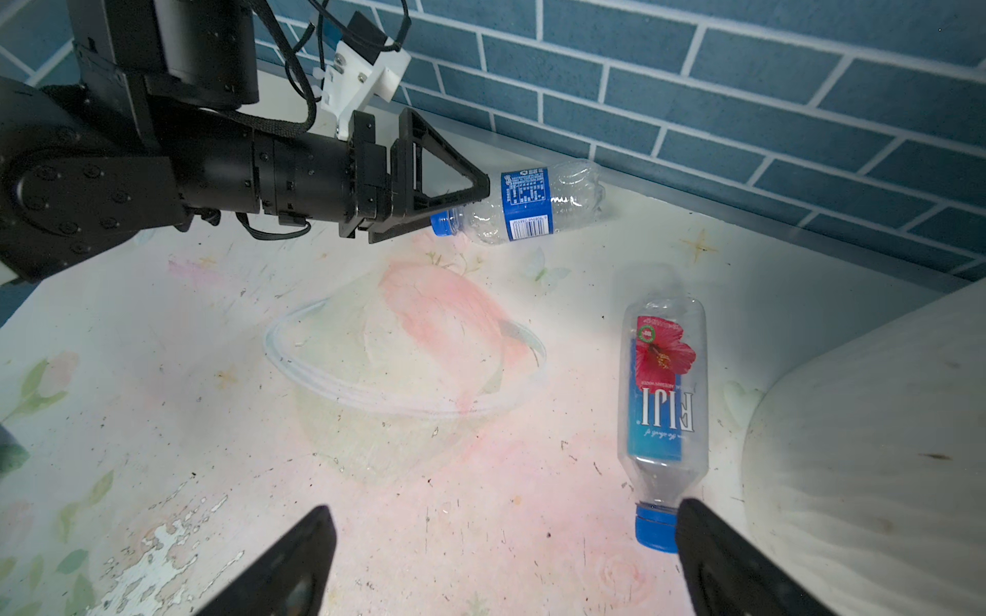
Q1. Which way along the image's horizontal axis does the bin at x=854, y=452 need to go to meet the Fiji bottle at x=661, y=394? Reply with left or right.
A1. left

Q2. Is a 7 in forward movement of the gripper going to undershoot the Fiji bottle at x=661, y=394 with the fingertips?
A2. no

